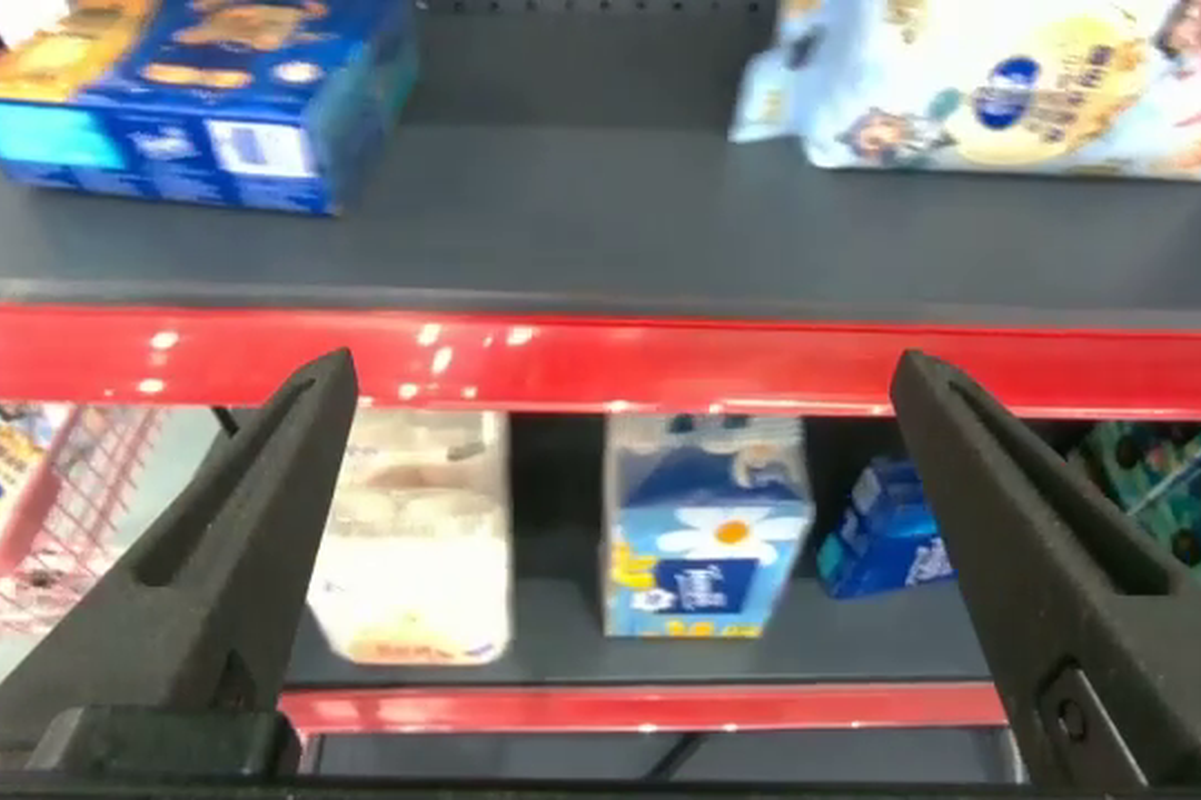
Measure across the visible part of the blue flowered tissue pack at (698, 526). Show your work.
Real span ≈ 14.0 cm
Edges: (608, 526), (808, 526)
Apparent span = 808 - 608 = 200 px
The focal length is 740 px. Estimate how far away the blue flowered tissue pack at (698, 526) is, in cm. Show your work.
Distance from the camera = focal length × real span / apparent span = 740 × 14.0 / 200 = 51.8 cm
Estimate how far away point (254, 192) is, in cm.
32.9
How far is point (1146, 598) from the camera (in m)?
0.078
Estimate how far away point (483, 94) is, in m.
0.425
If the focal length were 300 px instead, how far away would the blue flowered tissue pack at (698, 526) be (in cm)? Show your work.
Distance from the camera = focal length × real span / apparent span = 300 × 14.0 / 200 = 21.0 cm
